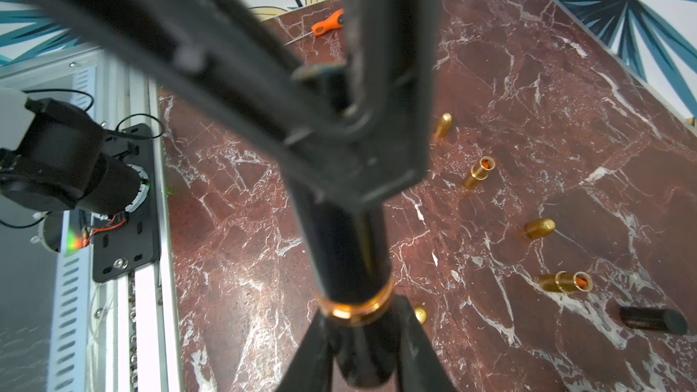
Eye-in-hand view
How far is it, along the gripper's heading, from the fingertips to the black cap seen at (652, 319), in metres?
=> Approx. 0.101 m.
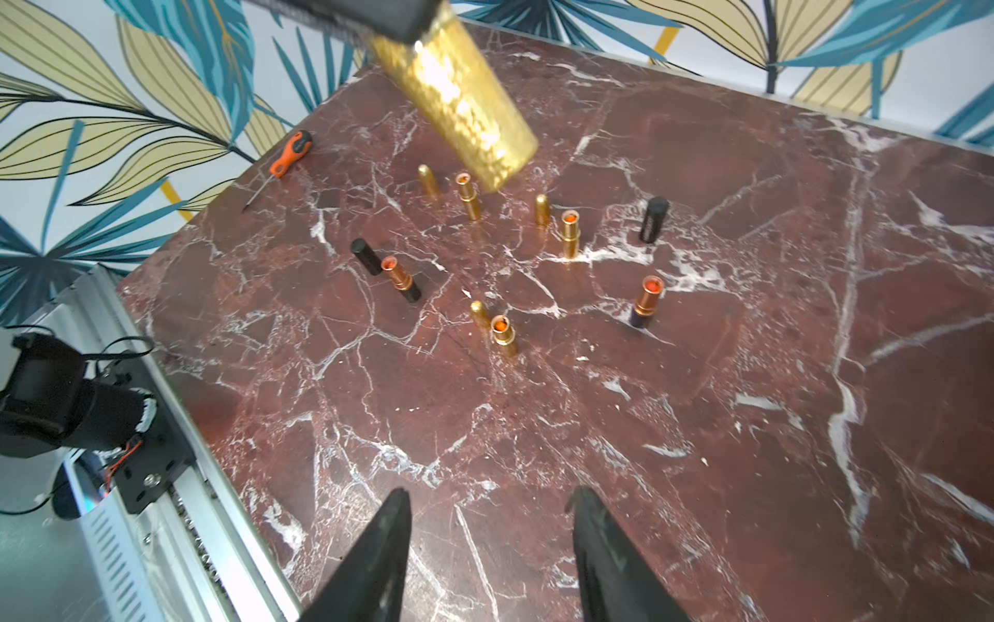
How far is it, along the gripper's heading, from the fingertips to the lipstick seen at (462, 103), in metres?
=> Approx. 0.029 m.
